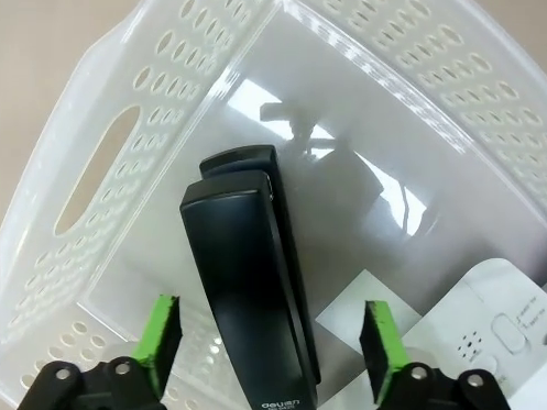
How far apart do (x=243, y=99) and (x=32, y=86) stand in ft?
0.376

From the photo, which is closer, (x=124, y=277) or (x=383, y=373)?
(x=383, y=373)

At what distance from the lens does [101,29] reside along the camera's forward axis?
0.538ft

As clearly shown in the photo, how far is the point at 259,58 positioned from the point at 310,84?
24 millimetres

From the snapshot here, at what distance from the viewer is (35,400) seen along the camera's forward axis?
0.254ft

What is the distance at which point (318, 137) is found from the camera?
0.160 metres

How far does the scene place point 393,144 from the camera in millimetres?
157

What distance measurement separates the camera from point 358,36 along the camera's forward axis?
14.7cm

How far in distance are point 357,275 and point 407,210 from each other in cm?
3.6

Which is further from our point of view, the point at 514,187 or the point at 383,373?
the point at 514,187

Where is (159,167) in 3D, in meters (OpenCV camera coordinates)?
(-0.050, -0.016, 0.172)

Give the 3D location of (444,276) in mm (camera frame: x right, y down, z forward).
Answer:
(76, 32, 166)

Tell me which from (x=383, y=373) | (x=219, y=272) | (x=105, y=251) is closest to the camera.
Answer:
(x=383, y=373)

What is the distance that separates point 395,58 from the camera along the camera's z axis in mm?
142

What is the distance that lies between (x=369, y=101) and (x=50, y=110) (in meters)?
0.153

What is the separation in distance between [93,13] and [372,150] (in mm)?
143

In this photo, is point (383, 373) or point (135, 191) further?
point (135, 191)

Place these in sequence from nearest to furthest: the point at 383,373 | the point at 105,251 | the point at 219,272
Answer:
the point at 383,373 < the point at 219,272 < the point at 105,251

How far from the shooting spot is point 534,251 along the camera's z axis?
0.509ft

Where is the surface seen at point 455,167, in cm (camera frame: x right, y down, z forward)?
(7.6, -1.5, 15.5)

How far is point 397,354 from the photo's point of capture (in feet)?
0.342

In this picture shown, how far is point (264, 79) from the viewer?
15.9 centimetres

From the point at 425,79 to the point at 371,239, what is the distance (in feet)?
0.227
